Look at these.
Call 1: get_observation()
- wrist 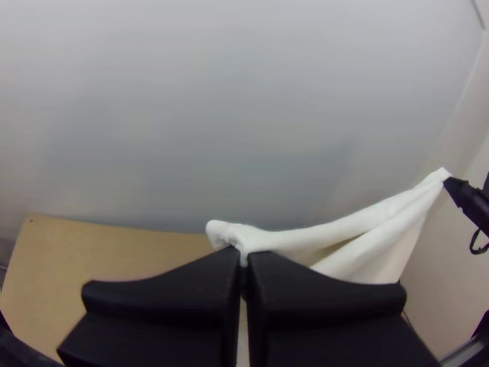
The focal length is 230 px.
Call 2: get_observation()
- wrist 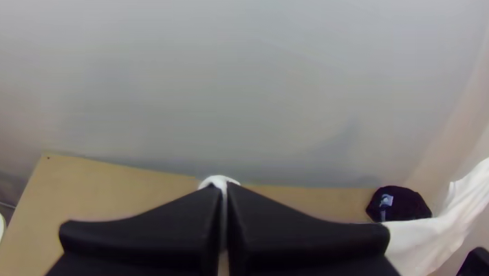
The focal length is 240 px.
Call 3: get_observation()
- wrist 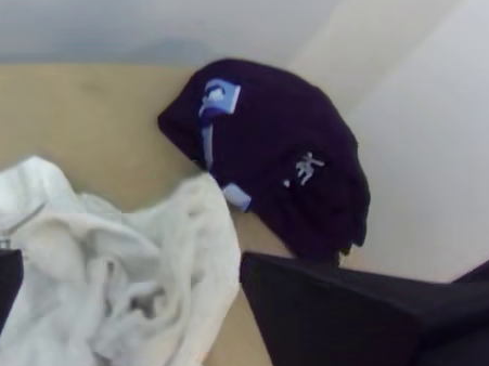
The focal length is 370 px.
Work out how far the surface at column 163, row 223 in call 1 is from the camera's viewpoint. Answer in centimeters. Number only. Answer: 61.8
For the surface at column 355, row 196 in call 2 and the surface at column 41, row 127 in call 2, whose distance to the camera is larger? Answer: surface at column 355, row 196 in call 2
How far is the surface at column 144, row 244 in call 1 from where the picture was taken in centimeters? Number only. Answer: 56.1
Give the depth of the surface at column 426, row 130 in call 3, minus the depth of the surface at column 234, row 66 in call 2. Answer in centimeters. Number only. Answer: 97.9
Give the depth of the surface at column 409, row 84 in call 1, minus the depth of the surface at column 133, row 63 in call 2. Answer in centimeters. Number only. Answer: 14.0
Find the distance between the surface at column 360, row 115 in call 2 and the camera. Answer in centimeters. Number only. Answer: 62.9
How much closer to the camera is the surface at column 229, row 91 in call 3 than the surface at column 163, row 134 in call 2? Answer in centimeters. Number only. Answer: 11.1
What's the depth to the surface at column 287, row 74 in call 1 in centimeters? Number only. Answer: 46.6
